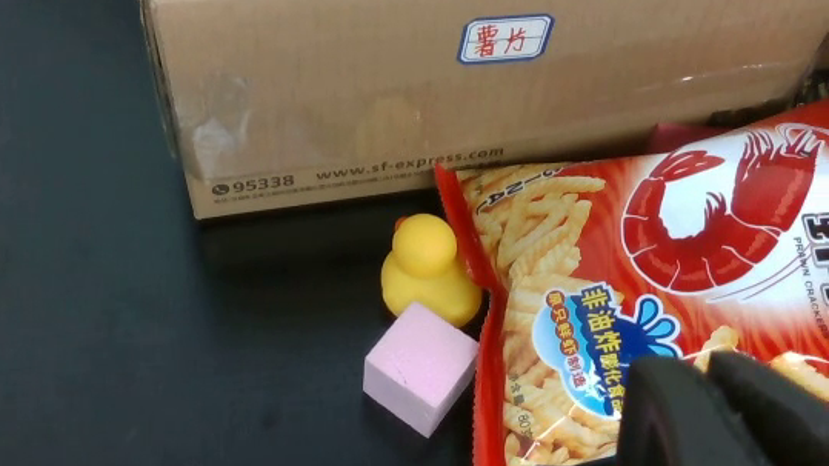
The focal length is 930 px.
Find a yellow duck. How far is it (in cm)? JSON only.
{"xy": [423, 271], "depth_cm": 42.8}
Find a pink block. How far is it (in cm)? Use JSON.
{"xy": [420, 366], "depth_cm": 39.5}
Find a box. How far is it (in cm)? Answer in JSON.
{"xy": [311, 89], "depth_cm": 40.2}
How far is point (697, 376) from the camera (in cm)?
10.2
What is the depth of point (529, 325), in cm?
37.3
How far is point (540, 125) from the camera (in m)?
0.45
